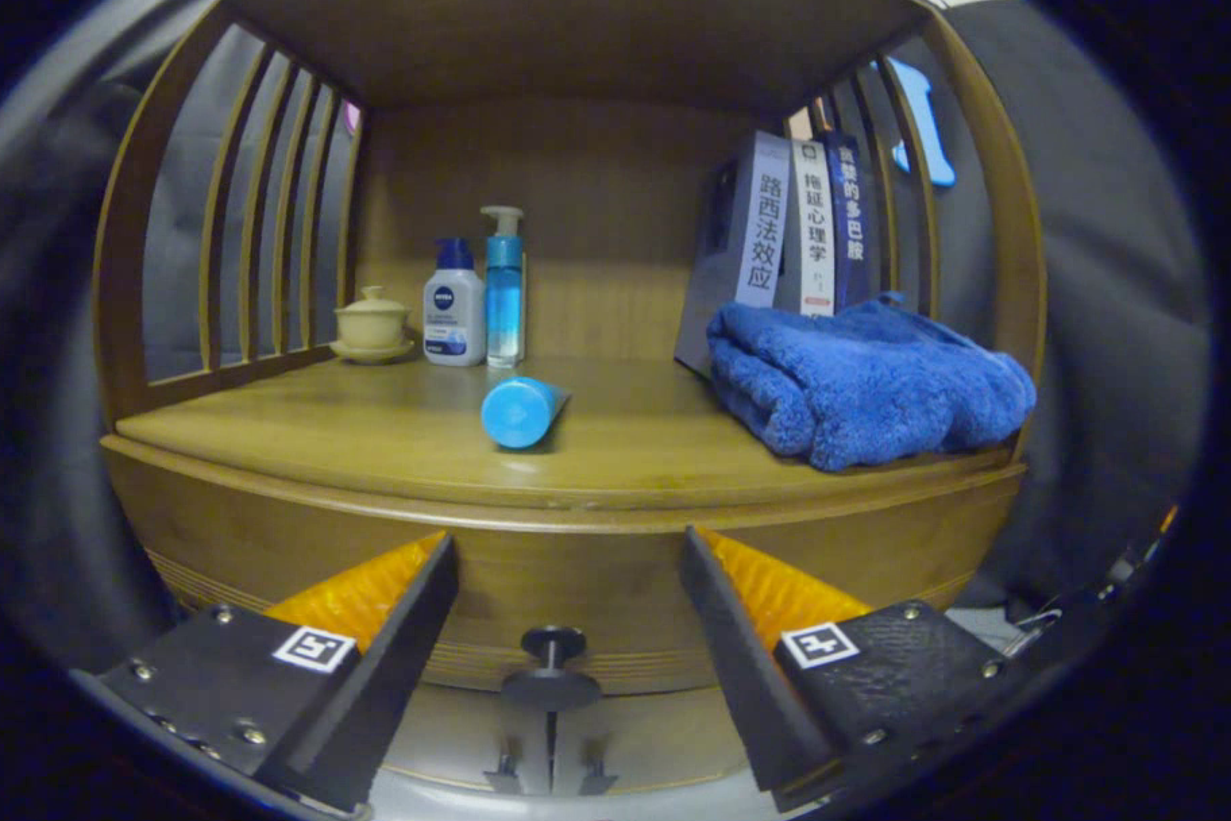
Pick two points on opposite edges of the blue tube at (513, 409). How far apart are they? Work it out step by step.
Physical size ≈ 3.4 cm
Edge pixels: (485, 395), (551, 428)
Size in pixels = √((551 - 485)² + (428 - 395)²) = 74 px
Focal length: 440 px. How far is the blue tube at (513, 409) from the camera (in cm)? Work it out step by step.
Depth = focal length × physical size / size in pixels = 440 × 3.4 / 74 = 20.2 cm
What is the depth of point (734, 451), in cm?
20.3
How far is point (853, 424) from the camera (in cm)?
15.7
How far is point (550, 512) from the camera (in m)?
0.156
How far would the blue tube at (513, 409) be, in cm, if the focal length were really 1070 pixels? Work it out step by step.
Depth = focal length × physical size / size in pixels = 1070 × 3.4 / 74 = 49.2 cm
